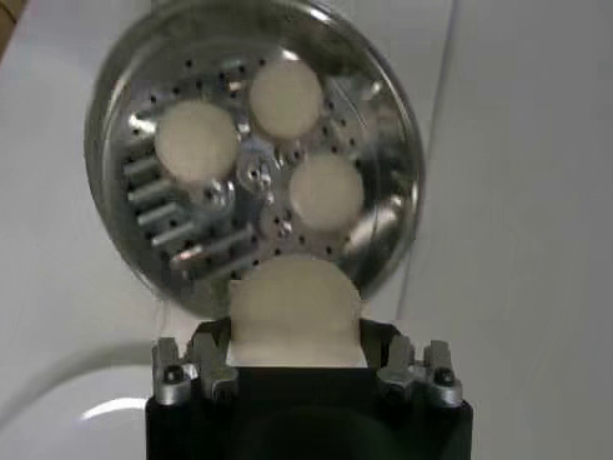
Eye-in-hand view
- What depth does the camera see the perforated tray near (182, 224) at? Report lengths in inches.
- It's roughly 14.6 in from the lens.
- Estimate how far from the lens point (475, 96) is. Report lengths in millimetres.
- Its depth is about 674 mm.
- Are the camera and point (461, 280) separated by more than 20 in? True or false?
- true
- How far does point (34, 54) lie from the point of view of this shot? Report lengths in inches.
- It's roughly 18.7 in from the lens.
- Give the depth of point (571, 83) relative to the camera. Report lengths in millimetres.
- Roughly 750 mm.
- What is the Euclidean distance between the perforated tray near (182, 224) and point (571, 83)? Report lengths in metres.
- About 0.735 m.
